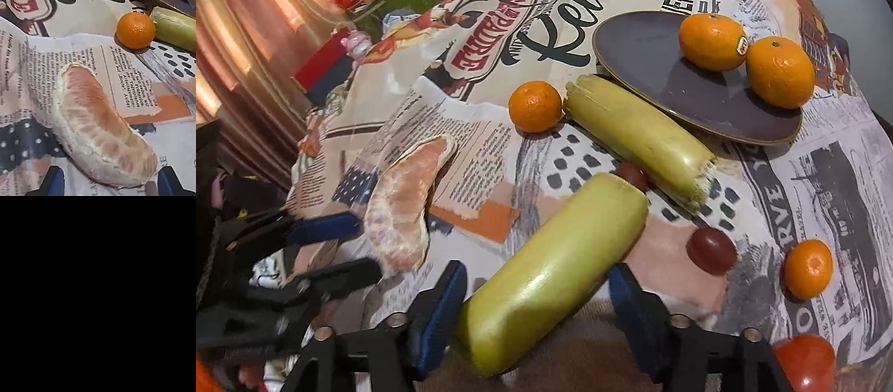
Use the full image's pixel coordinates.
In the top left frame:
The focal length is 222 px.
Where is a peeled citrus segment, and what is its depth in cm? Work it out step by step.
Pixel: (101, 131)
Endpoints: (56, 83), (137, 186)
Apparent size = sqrt((137 - 56)^2 + (186 - 83)^2) = 131 px
True size ≈ 7.9 cm
Depth = focal length * true size / apparent size = 222 * 7.9 / 131 = 13.4 cm
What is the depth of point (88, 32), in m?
0.205
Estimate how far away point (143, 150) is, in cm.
12.7
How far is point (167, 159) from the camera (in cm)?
14.8
